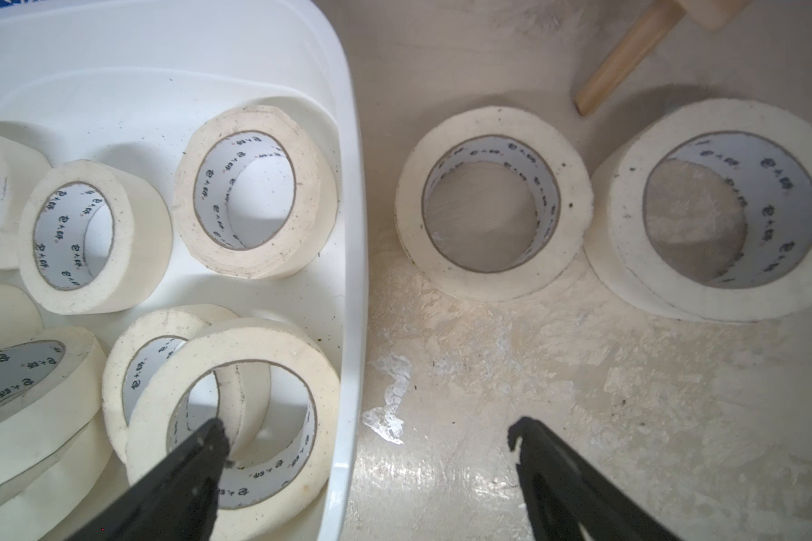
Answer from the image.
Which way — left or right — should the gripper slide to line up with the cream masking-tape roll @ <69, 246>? Left
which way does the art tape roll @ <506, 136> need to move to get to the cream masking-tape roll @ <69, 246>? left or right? Left
